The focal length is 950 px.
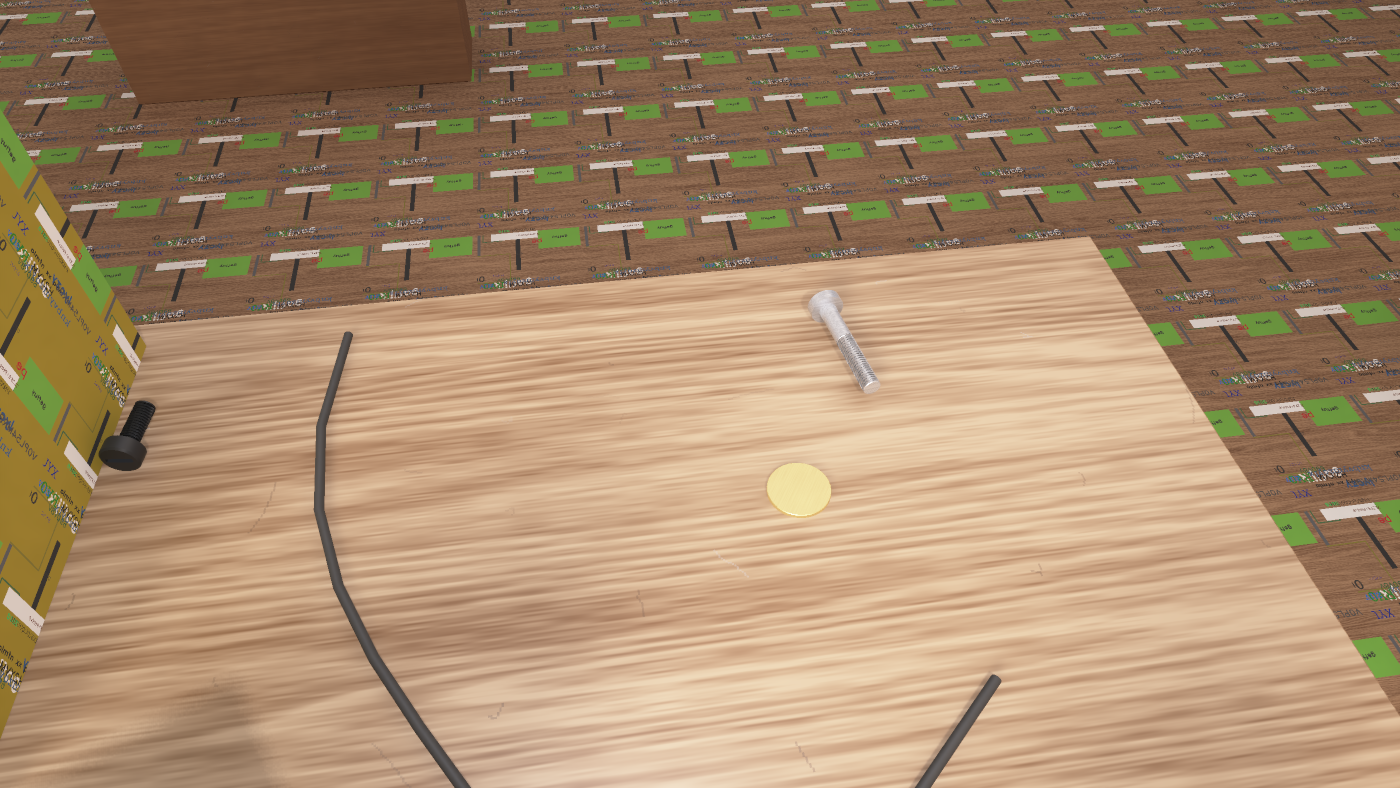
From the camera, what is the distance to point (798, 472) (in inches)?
14.79

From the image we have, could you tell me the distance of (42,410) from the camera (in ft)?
1.117

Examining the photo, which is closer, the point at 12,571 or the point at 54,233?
the point at 12,571

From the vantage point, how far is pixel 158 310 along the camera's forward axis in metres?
1.519

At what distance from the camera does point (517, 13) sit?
2.160 metres

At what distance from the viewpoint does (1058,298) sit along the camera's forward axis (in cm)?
44.6

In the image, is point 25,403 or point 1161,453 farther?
point 1161,453

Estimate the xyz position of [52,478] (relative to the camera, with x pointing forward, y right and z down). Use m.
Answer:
(0.343, -0.233, 0.030)

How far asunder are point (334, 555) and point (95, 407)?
0.121 m

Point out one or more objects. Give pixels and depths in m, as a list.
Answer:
- coin (798,490): 0.370 m

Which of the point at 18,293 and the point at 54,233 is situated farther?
the point at 54,233

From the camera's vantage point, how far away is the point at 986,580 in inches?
13.66

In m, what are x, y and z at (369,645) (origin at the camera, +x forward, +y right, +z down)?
(0.324, -0.112, 0.085)

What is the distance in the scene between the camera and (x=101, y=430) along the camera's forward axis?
37.8 centimetres

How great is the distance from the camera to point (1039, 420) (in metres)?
0.397

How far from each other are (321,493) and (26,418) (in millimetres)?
100

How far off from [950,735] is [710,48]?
1.959 meters

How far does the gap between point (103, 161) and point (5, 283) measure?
1.741 metres
